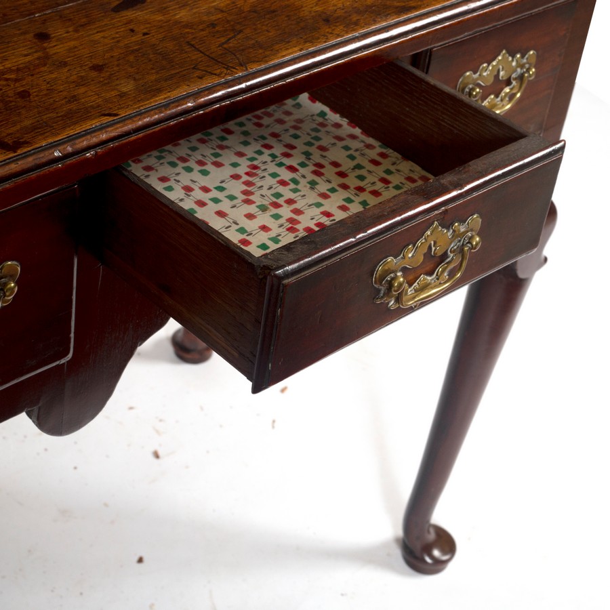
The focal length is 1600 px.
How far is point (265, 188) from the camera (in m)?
1.29
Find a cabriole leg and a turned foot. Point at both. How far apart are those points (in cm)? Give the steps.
Cabriole leg: at (464, 399), depth ≈ 158.2 cm
Turned foot: at (430, 551), depth ≈ 171.3 cm
Offset across the image ≈ 17.2 cm
Depth offset = 171.3 − 158.2 = 13.1 cm
Distance = √(offset across the image² + depth offset²) = √(17.2² + 13.1²) = 21.6 cm
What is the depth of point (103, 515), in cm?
174.2
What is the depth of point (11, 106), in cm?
112.2
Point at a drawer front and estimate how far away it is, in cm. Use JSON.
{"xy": [374, 307], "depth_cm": 120.1}
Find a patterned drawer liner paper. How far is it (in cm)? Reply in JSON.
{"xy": [276, 173], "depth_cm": 130.8}
